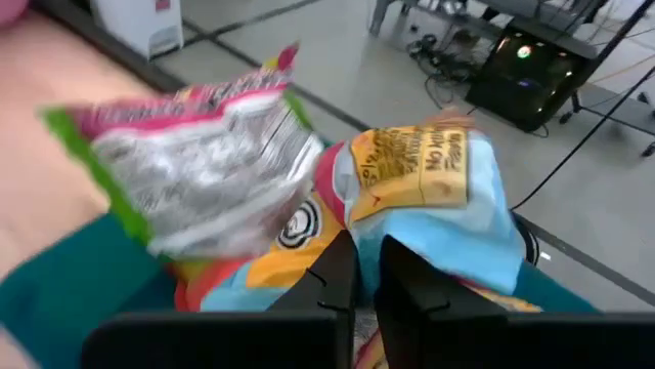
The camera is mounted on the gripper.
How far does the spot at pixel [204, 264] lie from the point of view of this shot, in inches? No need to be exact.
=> 7 inches
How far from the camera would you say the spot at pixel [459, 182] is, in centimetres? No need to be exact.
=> 9 centimetres
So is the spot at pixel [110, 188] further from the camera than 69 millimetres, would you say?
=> yes
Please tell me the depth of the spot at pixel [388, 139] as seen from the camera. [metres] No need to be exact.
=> 0.10 metres
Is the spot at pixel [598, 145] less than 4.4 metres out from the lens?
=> yes
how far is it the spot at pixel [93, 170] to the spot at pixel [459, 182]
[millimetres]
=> 155 millimetres
